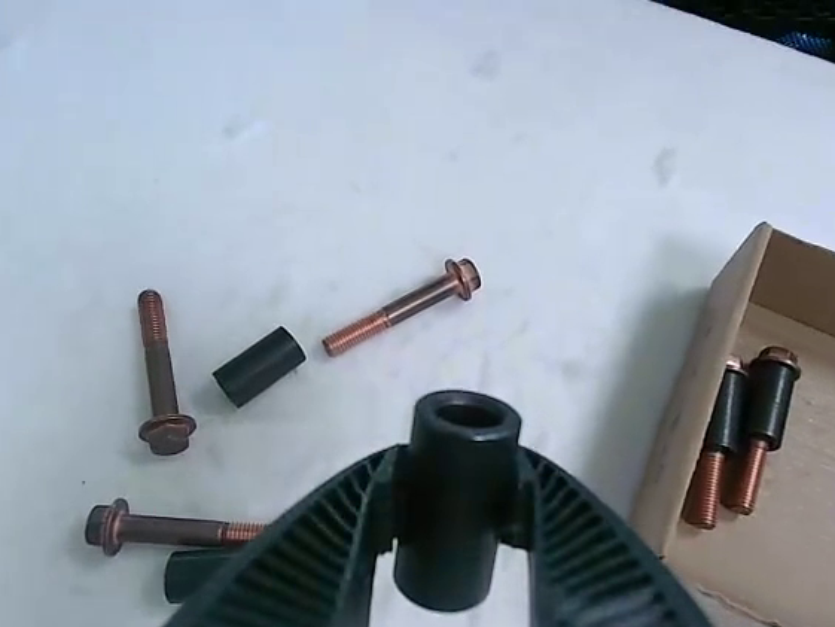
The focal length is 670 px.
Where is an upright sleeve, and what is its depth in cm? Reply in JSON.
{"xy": [460, 538], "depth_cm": 12.8}
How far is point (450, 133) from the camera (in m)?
0.375
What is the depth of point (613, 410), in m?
0.301
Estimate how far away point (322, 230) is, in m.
0.335
